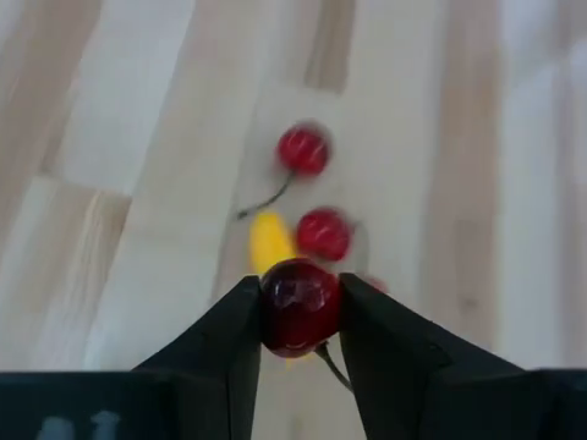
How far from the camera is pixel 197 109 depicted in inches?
7.50

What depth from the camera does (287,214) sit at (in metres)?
0.18

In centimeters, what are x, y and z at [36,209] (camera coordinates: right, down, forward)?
(-11.0, -0.4, 16.0)

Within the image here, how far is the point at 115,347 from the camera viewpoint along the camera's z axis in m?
0.15

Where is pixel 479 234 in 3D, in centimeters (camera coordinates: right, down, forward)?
(9.2, 0.7, 20.4)

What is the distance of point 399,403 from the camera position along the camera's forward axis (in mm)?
69

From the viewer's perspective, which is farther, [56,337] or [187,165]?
[187,165]

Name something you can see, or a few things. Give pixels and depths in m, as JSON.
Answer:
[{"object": "dark red cherry", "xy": [296, 304], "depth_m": 0.093}]

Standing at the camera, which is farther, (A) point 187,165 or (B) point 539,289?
(B) point 539,289

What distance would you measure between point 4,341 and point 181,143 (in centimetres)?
11.0

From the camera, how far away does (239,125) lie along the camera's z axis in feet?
0.63

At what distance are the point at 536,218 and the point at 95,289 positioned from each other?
21.7 centimetres

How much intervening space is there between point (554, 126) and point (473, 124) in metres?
0.05

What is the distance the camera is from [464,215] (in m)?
0.20

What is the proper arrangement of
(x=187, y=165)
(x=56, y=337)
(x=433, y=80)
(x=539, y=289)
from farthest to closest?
1. (x=433, y=80)
2. (x=539, y=289)
3. (x=187, y=165)
4. (x=56, y=337)

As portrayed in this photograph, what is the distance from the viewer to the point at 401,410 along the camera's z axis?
2.67 inches

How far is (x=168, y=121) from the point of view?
185mm

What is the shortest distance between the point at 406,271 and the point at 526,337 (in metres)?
0.06
